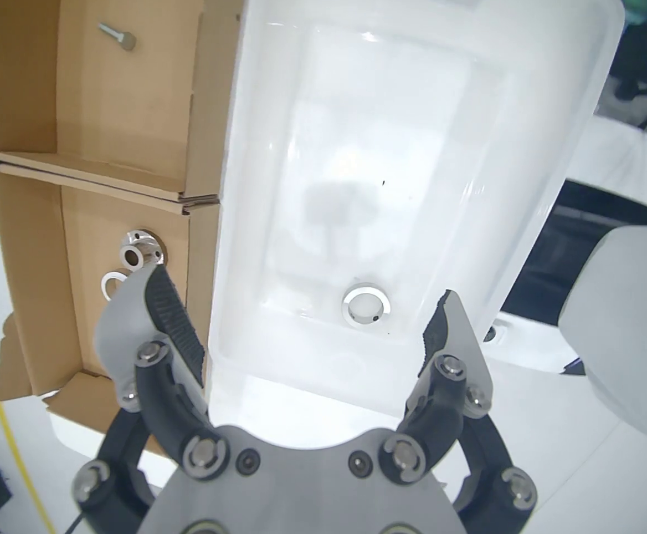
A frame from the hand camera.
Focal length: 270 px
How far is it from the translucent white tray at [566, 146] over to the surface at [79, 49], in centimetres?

About 47.3 centimetres apart.

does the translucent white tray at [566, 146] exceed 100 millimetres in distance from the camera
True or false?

true

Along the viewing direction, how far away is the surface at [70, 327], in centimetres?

Estimated at 33.1 centimetres.

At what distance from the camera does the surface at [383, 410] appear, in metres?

The depth is 0.333 metres.

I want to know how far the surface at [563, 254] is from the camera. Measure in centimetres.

36.8 centimetres, roughly.

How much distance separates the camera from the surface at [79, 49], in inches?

The camera is 9.2 inches from the surface at [79, 49].

